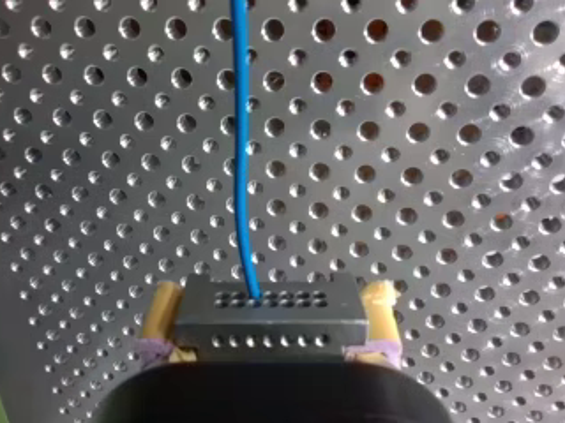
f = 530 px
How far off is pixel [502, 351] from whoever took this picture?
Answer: 27.3 cm
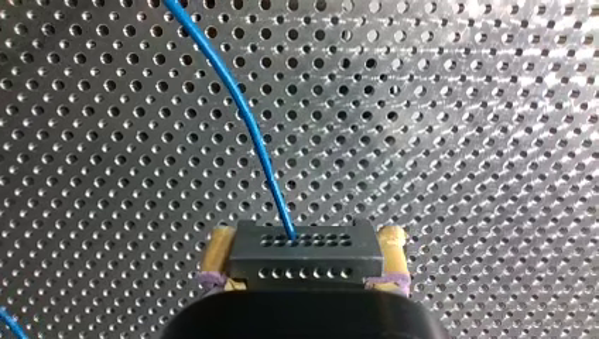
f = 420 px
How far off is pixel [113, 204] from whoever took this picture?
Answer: 36.5 cm
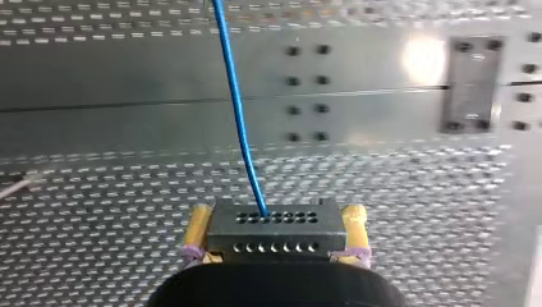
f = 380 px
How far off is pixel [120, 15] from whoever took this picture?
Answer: 38.9 cm
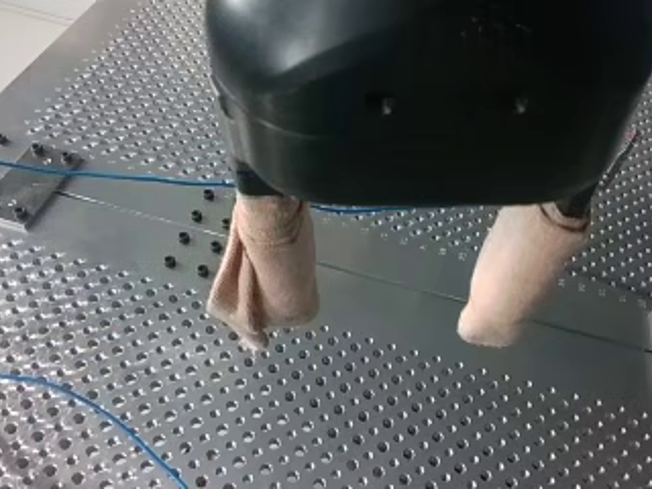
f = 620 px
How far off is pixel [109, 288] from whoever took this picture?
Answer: 53.5 cm
